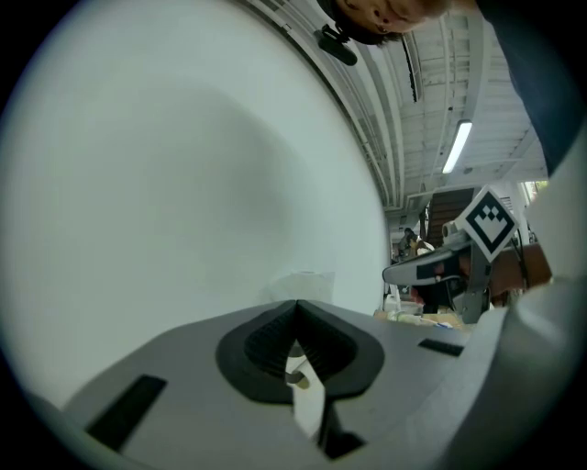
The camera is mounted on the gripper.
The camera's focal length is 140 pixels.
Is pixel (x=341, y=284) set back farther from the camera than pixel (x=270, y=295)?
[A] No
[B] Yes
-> B
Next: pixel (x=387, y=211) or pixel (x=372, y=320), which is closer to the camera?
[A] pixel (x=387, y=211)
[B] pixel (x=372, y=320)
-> B
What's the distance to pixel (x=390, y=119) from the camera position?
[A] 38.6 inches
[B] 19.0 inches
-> A
